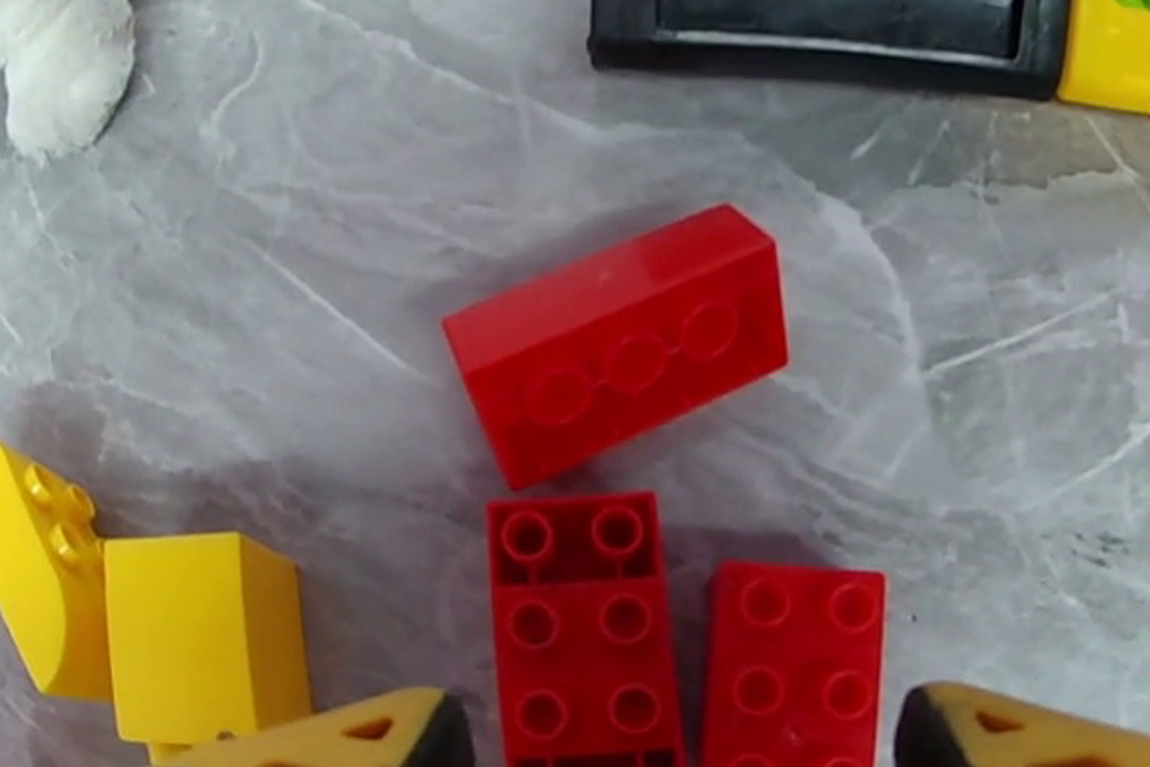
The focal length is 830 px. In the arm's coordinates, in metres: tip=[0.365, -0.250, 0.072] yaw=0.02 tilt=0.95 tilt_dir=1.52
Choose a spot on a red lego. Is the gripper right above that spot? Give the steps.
Red lego: pixel (582, 638)
Where the gripper would land: (677, 717)
Error right in the picture ≈ -0.016 m
Error up in the picture ≈ 0.013 m
Picture right, in the arm's axes = (cos(yaw), sin(yaw)) = (cos(0.02), sin(0.02)) = (1.000, 0.020)
Picture up, in the arm's axes = (-sin(yaw), cos(yaw)) = (-0.020, 1.000)
Move = error right × picture right + error up × picture up = -0.016 × (1.000, 0.020) + 0.013 × (-0.020, 1.000) = (-0.016, 0.013) m
Goal = tip + move = (0.365, -0.250) + (-0.016, 0.013) = (0.349, -0.237) m
Length of the move = √((-0.016)² + 0.013²) = 0.021 m
Lined up (within 0.02 m)? 0.021 ≥ 0.02, so no
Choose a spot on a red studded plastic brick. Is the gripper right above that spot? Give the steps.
Red studded plastic brick: pixel (582, 358)
Where the gripper would land: (677, 717)
Error right in the picture ≈ -0.018 m
Error up in the picture ≈ 0.062 m
Picture right, in the arm's axes = (cos(yaw), sin(yaw)) = (cos(0.02), sin(0.02)) = (1.000, 0.020)
Picture up, in the arm's axes = (-sin(yaw), cos(yaw)) = (-0.020, 1.000)
Move = error right × picture right + error up × picture up = -0.018 × (1.000, 0.020) + 0.062 × (-0.020, 1.000) = (-0.019, 0.062) m
Goal = tip + move = (0.365, -0.250) + (-0.019, 0.062) = (0.346, -0.188) m
Length of the move = √((-0.019)² + 0.062²) = 0.065 m
Lined up (within 0.02 m)? 0.065 ≥ 0.02, so no
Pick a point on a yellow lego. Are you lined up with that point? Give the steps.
Yellow lego: pixel (26, 516)
Where the gripper would land: (677, 717)
Error right in the picture ≈ -0.133 m
Error up in the picture ≈ 0.021 m
Picture right, in the arm's axes = (cos(yaw), sin(yaw)) = (cos(0.02), sin(0.02)) = (1.000, 0.020)
Picture up, in the arm's axes = (-sin(yaw), cos(yaw)) = (-0.020, 1.000)
Move = error right × picture right + error up × picture up = -0.133 × (1.000, 0.020) + 0.021 × (-0.020, 1.000) = (-0.133, 0.018) m
Goal = tip + move = (0.365, -0.250) + (-0.133, 0.018) = (0.232, -0.232) m
Length of the move = √((-0.133)² + 0.018²) = 0.134 m
Lined up (within 0.02 m)? 0.134 ≥ 0.02, so no
